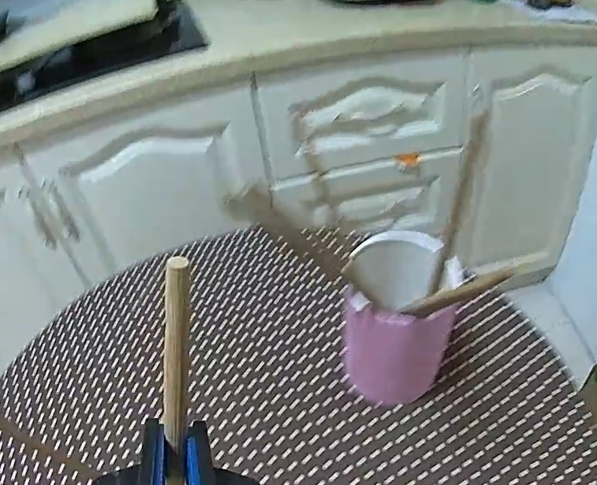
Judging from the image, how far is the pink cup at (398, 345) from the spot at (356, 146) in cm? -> 61.6 cm
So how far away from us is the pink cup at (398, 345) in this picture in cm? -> 31.4 cm
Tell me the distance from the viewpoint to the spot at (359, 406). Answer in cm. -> 36.8 cm
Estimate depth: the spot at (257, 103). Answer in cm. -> 77.7 cm
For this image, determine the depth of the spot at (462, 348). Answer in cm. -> 40.2 cm
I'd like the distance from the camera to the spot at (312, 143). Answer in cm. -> 85.4 cm
